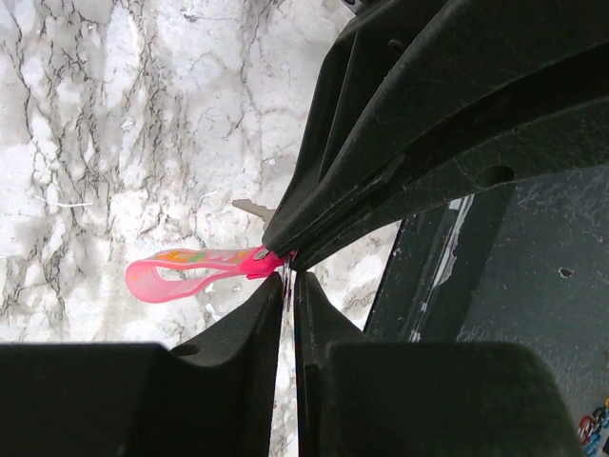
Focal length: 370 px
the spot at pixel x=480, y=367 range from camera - 3.2 cm
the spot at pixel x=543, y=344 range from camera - 50.7 cm
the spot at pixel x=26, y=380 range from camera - 3.1 cm
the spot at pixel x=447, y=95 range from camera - 7.9 cm
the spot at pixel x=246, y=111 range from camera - 32.6 cm
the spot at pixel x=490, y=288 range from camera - 45.4 cm
